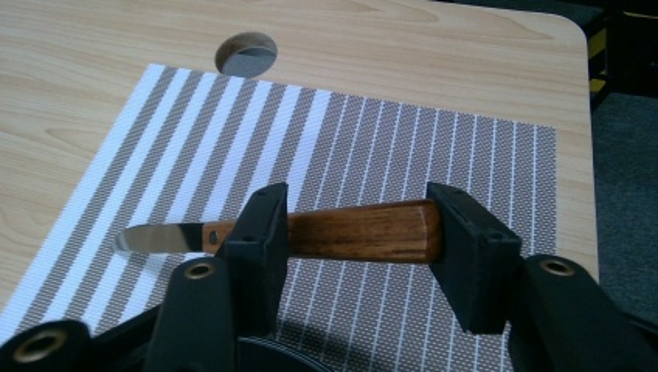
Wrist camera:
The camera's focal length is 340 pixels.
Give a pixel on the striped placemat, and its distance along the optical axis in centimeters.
(435, 146), 22 centimetres

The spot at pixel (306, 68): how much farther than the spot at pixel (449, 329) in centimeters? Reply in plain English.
Around 8 centimetres deeper.

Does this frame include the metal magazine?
No

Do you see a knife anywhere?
Yes

